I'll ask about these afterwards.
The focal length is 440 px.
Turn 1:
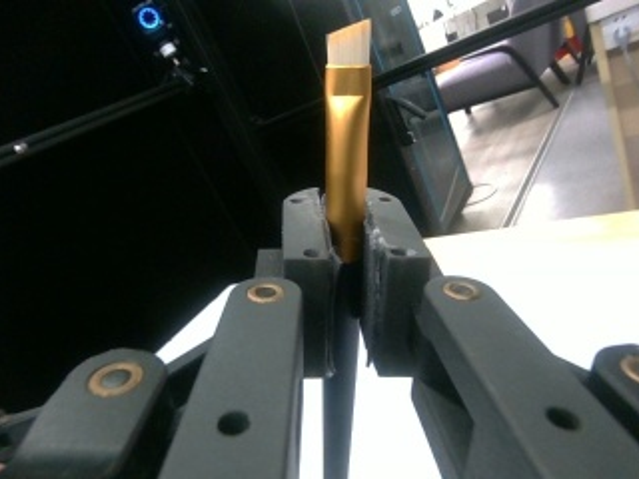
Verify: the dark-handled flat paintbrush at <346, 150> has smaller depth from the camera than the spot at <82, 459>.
No.
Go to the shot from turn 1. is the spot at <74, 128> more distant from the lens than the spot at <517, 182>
No.
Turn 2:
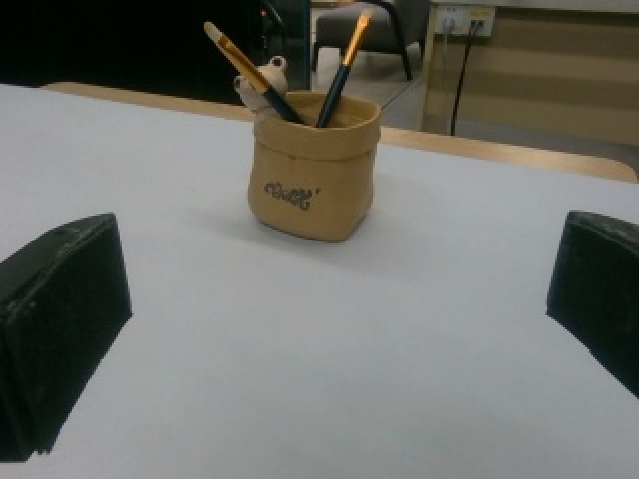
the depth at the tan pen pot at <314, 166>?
Close to 25.1 cm.
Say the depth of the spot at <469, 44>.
It's 139.6 cm away.
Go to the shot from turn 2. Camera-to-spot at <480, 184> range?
It's roughly 34.7 cm from the lens.
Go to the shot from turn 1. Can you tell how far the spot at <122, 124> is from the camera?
Maybe 124.6 cm.
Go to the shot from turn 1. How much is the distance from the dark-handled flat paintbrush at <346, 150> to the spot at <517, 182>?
Roughly 229.1 cm in a straight line.
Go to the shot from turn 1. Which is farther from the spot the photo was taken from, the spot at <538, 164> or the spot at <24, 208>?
The spot at <538, 164> is deeper.
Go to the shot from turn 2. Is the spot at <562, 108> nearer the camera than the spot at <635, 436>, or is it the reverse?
I'd say the spot at <635, 436>.
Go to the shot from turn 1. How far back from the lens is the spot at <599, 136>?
Around 219.6 cm.
